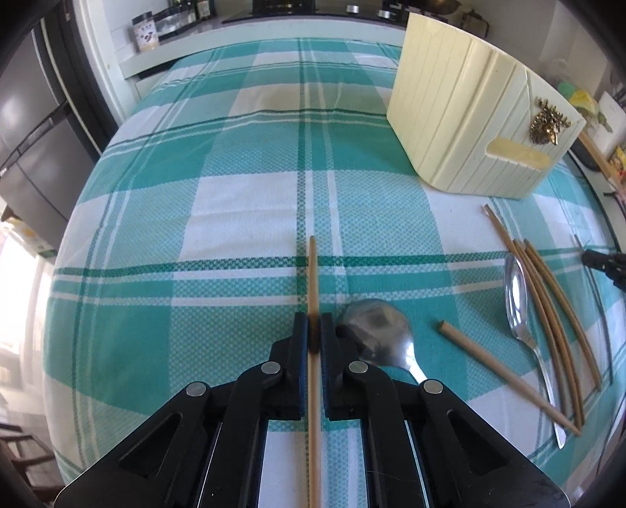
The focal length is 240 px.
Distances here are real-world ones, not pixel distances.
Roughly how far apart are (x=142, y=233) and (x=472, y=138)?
24.4 cm

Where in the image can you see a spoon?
[518,296]

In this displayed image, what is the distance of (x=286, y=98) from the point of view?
22.8 cm

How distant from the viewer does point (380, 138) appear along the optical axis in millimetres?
198

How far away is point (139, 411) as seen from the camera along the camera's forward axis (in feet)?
0.318

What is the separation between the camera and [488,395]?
10.5 cm

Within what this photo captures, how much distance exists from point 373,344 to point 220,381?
8.3 cm

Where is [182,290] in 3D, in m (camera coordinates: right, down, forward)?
(-0.079, 0.020, 0.132)

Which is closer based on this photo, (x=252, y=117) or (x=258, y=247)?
(x=258, y=247)

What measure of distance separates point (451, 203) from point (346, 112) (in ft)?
0.459

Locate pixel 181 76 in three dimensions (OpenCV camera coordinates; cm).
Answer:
(-23.0, -32.5, 29.0)

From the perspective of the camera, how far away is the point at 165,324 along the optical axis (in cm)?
12.3

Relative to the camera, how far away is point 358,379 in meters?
0.068

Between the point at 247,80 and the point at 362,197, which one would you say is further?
the point at 247,80

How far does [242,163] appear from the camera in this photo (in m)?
0.178

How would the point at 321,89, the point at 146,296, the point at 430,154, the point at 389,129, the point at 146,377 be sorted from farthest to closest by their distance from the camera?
1. the point at 321,89
2. the point at 389,129
3. the point at 430,154
4. the point at 146,296
5. the point at 146,377

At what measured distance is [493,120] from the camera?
101 millimetres

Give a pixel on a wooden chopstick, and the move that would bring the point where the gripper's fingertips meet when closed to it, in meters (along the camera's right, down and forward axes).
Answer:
(313, 273), offset (0.001, -0.026, 0.007)

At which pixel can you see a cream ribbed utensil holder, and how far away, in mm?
(462,113), 110 mm

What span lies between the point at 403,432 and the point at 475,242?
15.9cm
